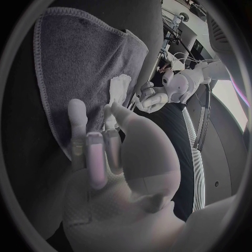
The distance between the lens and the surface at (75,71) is 2.4 inches.
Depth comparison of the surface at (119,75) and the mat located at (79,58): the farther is the surface at (119,75).
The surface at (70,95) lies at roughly 2.7 inches from the camera.
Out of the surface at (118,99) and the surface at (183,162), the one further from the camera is the surface at (183,162).
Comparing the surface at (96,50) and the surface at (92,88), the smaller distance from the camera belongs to the surface at (96,50).
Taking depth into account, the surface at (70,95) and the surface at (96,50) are 2.2 inches apart.
